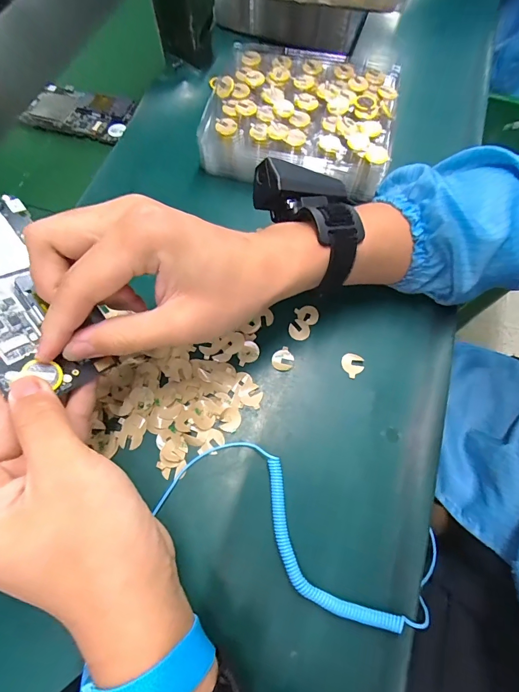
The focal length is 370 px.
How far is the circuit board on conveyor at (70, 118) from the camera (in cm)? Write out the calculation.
Edges: (30, 103), (127, 124)
Actual size ≈ 10.9 cm
Size in pixels = √((127 − 30)² + (124 − 103)²) = 99 px
Distance = focal length × actual size ÷ size in pixels = 370 × 10.9 ÷ 99 = 40.7 cm
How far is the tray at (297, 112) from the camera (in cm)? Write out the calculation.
Edges: (204, 108), (391, 138)
Actual size ≈ 18.8 cm
Size in pixels = √((391 − 204)² + (138 − 108)²) = 189 px
Distance = focal length × actual size ÷ size in pixels = 370 × 18.8 ÷ 189 = 36.8 cm
